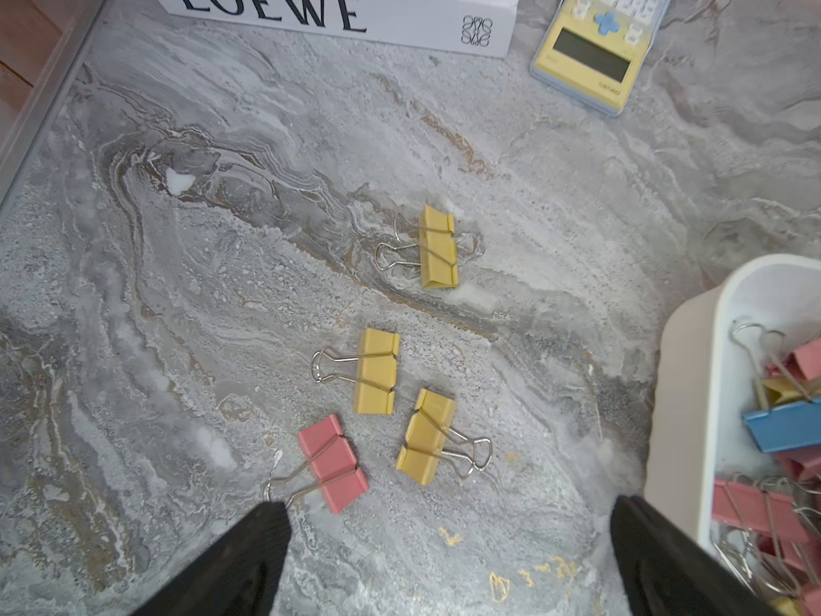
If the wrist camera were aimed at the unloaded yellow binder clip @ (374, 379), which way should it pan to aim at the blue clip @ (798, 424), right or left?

right

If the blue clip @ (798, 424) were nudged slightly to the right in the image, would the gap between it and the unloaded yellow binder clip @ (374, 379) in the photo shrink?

no

